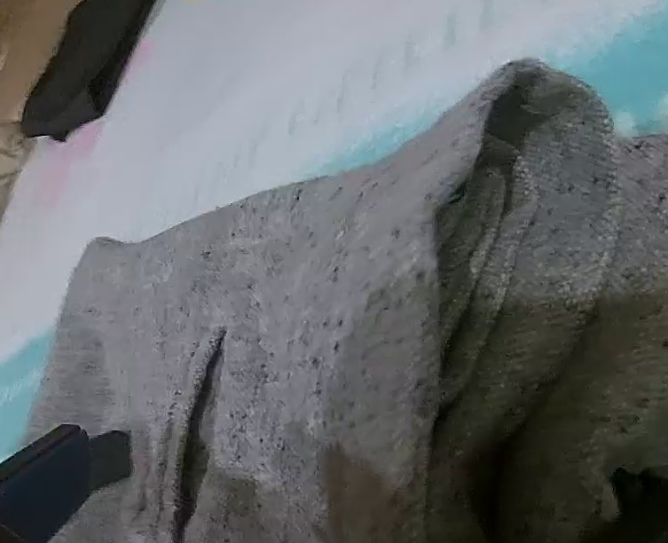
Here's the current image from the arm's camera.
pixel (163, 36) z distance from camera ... 24.6 in.
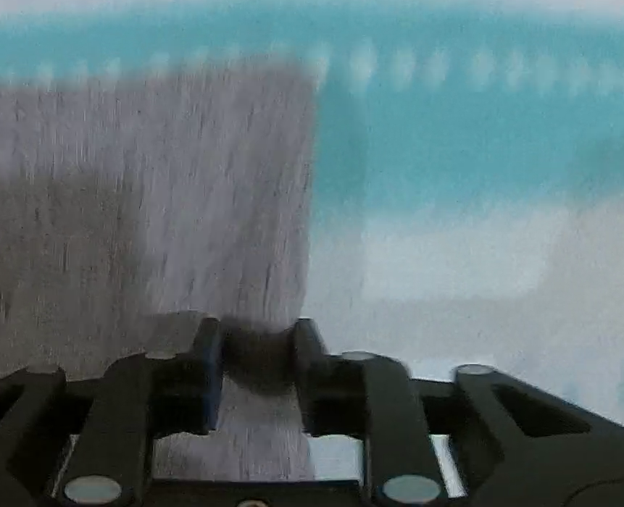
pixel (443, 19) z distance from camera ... 9.2 in.
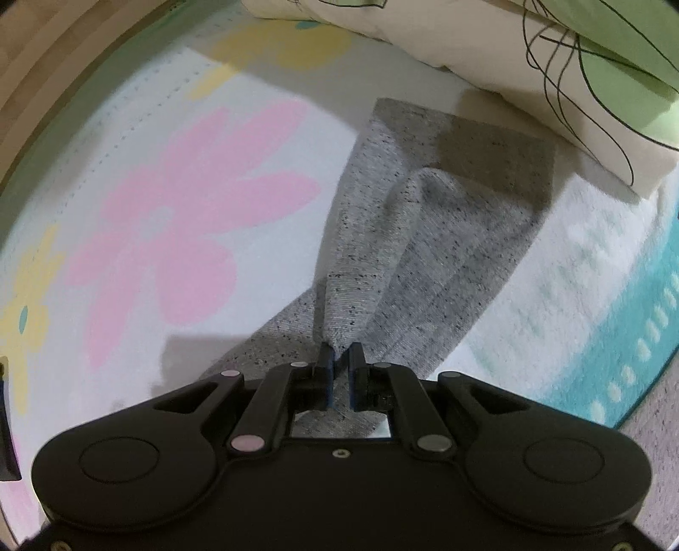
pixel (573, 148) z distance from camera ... 6.7 in.
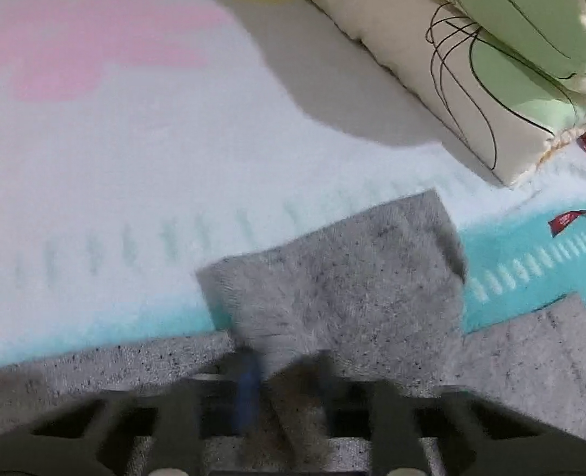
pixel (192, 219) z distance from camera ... 8.7 in.
